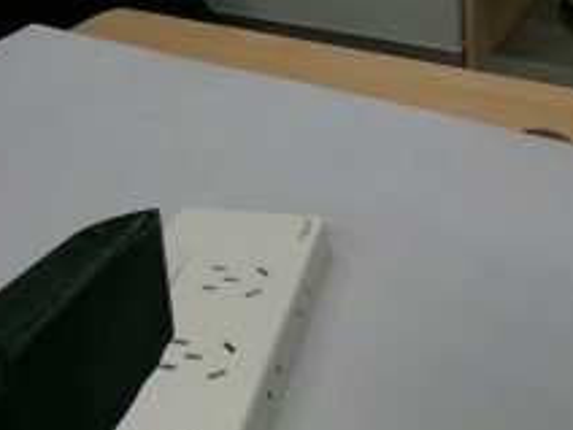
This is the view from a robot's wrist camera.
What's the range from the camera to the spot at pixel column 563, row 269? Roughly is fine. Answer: Roughly 28 centimetres
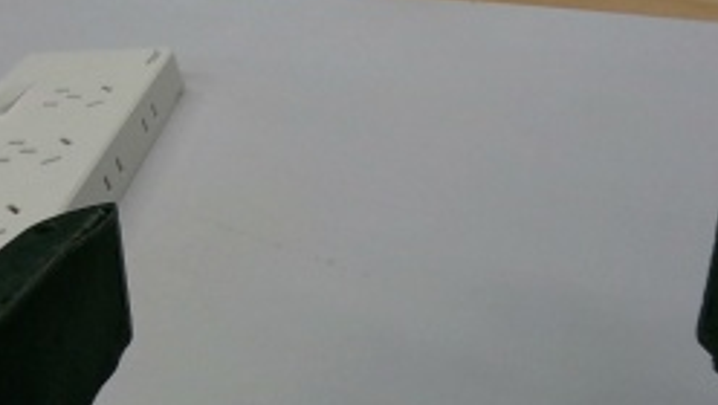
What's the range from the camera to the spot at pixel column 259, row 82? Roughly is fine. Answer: Roughly 34 centimetres
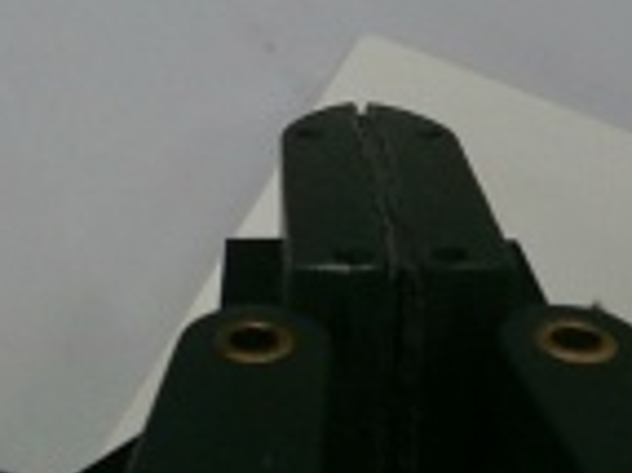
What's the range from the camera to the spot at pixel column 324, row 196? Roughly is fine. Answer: Roughly 9 centimetres
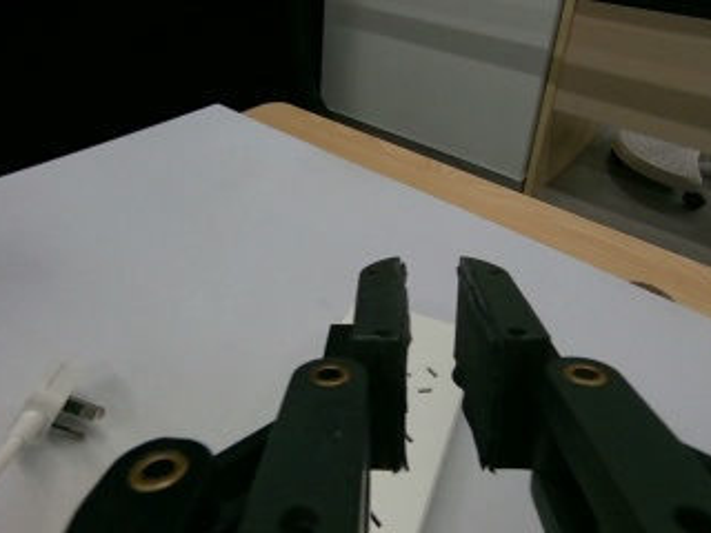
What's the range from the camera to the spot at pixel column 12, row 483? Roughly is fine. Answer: Roughly 26 centimetres
